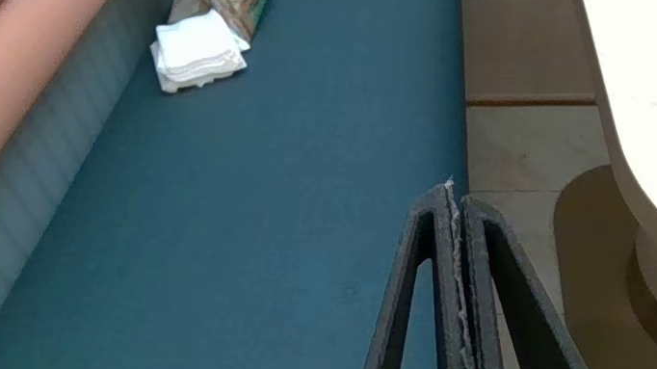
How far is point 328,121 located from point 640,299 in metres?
0.682

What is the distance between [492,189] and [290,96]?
2.203 ft

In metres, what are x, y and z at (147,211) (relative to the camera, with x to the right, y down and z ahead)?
(-0.241, 0.038, 0.873)

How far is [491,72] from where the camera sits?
1700 millimetres

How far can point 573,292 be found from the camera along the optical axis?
3.921ft

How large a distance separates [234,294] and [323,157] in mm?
250

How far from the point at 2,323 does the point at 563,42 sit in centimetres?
138.6

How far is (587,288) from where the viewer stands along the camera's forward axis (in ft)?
3.919

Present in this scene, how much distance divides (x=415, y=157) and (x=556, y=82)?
0.971m

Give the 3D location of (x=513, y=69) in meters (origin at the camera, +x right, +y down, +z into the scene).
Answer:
(0.501, -0.308, 1.674)

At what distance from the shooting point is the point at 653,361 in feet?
3.479

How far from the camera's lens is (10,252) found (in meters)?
0.843

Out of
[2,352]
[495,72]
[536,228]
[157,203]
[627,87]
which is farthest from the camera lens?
[495,72]

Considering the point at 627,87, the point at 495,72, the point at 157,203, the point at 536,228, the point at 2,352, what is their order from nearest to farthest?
the point at 627,87 → the point at 2,352 → the point at 157,203 → the point at 536,228 → the point at 495,72

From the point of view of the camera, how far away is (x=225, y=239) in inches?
31.89

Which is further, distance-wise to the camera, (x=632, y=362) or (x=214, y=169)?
(x=632, y=362)

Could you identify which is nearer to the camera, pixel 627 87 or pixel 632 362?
pixel 627 87

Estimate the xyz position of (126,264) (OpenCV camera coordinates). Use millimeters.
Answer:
(-251, 102, 809)

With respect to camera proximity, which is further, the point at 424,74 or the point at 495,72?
the point at 495,72

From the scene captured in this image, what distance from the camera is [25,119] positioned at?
886 millimetres

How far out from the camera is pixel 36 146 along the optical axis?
2.960ft

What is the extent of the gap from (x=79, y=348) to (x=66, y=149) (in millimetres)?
348

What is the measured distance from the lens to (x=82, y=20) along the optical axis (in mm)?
899
